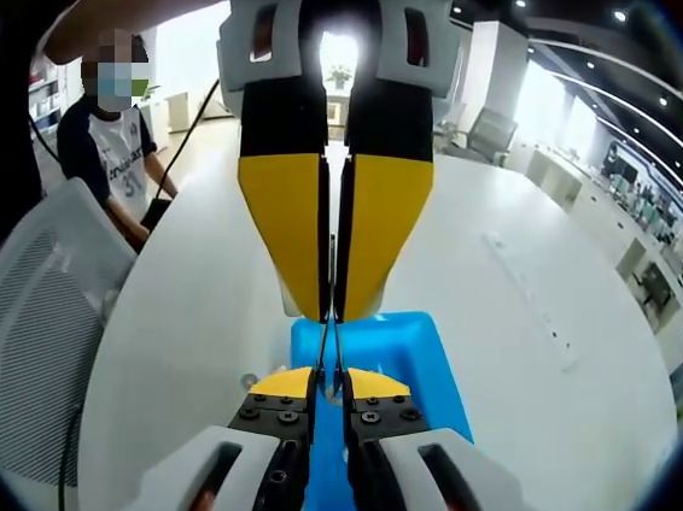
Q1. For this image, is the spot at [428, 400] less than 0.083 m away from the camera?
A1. no

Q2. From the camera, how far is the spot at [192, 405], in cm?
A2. about 16.6 cm

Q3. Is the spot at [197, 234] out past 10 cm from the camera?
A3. yes

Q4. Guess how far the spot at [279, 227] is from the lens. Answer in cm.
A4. about 6.3 cm

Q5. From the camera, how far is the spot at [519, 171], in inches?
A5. about 91.6 in

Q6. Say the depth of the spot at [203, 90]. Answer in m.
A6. about 3.048 m

